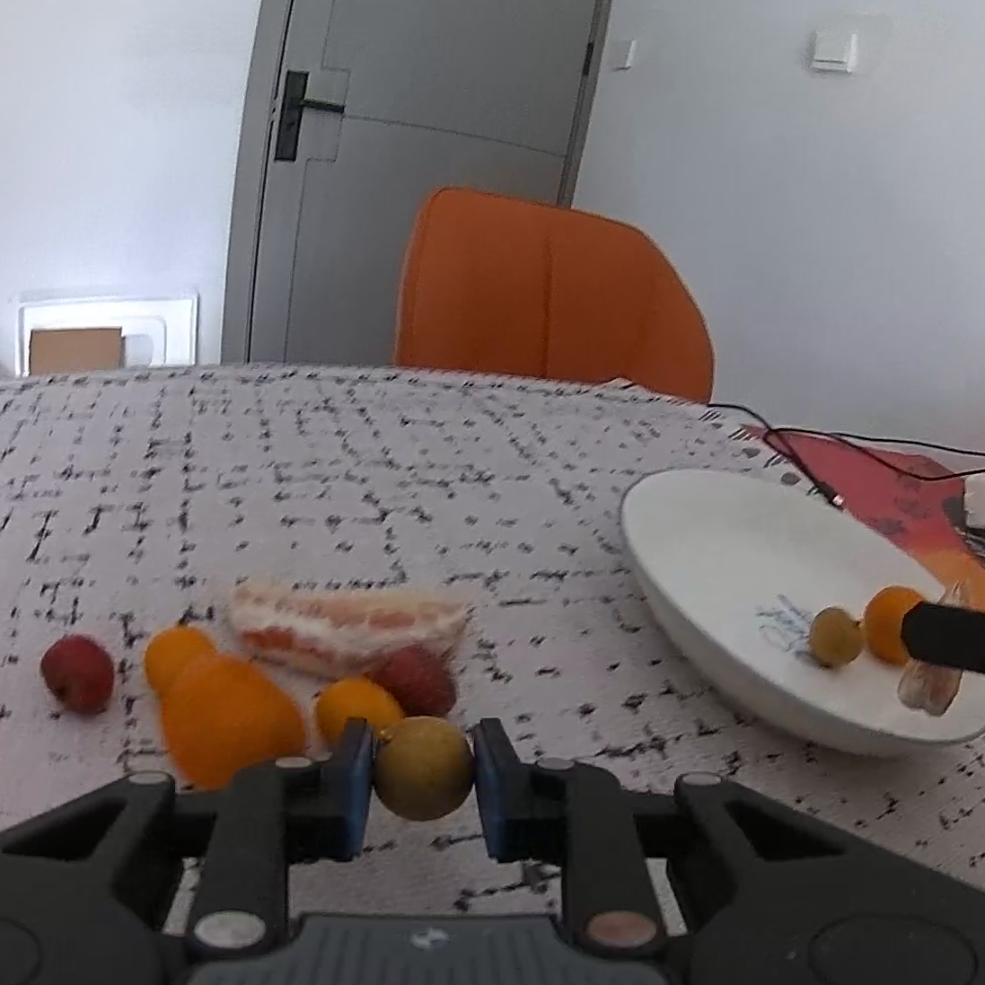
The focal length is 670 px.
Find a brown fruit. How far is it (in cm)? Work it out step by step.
Pixel: (426, 760)
Endpoints: (423, 717), (423, 821)
Apparent span = 821 - 717 = 104 px
Actual span ≈ 2.1 cm
Distance = focal length · actual span / apparent span = 670 · 2.1 / 104 = 13.5 cm
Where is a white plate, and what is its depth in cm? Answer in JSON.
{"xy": [740, 562], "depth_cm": 31.9}
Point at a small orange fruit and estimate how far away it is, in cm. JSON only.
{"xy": [884, 614], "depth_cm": 26.7}
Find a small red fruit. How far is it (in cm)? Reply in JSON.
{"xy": [76, 667], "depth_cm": 18.0}
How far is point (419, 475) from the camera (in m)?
0.352
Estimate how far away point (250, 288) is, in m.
1.493
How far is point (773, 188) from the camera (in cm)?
95.2
